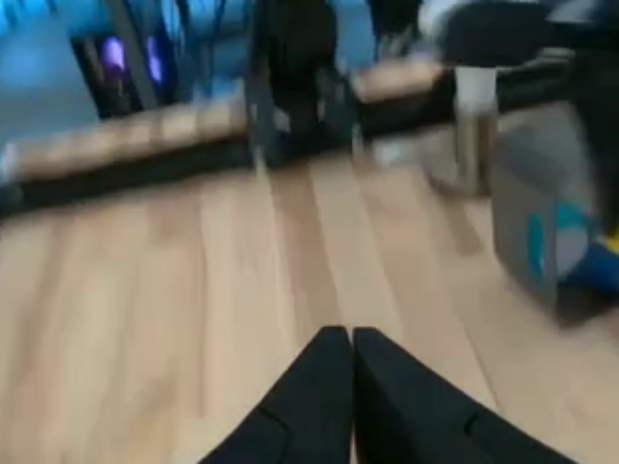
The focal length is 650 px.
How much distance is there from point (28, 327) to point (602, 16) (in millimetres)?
511

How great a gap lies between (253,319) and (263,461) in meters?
0.475

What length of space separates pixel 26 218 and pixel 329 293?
393mm

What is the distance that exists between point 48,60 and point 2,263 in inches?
135.33

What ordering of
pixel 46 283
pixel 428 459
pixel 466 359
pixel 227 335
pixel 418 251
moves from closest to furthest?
1. pixel 428 459
2. pixel 466 359
3. pixel 227 335
4. pixel 418 251
5. pixel 46 283

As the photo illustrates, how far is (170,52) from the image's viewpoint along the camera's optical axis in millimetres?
2731

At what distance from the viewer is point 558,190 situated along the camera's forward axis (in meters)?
0.426

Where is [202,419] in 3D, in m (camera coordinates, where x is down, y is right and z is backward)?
(0.135, -0.078, -0.461)

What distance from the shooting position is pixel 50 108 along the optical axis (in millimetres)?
3155

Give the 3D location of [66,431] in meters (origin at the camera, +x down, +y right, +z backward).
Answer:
(0.149, -0.181, -0.472)

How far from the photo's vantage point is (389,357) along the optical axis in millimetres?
91

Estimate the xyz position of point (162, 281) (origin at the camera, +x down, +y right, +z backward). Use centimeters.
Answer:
(4.6, -13.6, -59.2)

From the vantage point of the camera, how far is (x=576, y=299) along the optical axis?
48.3cm

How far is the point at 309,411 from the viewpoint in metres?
0.073

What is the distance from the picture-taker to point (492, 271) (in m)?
0.526

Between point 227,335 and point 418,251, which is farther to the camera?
point 418,251

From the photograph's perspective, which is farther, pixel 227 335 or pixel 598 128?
pixel 227 335

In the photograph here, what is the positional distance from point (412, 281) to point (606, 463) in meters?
0.201

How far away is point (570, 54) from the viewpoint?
11.77 inches

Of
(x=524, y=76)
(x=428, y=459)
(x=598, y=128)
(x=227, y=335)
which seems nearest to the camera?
(x=428, y=459)

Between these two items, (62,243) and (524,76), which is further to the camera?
(524,76)

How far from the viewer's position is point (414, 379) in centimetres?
8.4
